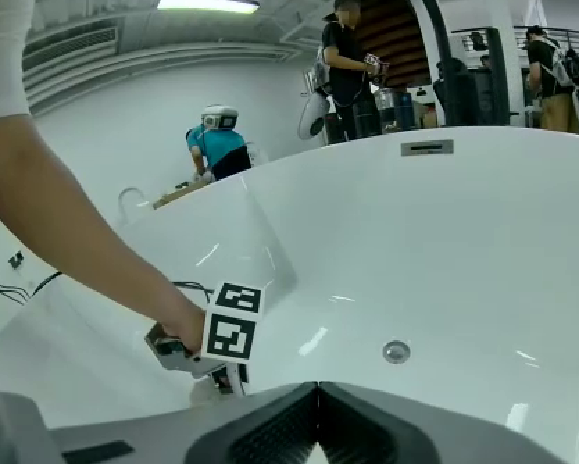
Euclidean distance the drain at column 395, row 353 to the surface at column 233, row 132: 234.6 centimetres
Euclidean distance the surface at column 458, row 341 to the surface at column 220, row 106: 252.0 centimetres
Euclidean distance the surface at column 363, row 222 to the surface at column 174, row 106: 337.6 centimetres
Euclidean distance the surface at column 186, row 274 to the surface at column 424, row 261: 73.9 centimetres
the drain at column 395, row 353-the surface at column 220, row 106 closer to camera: The drain at column 395, row 353
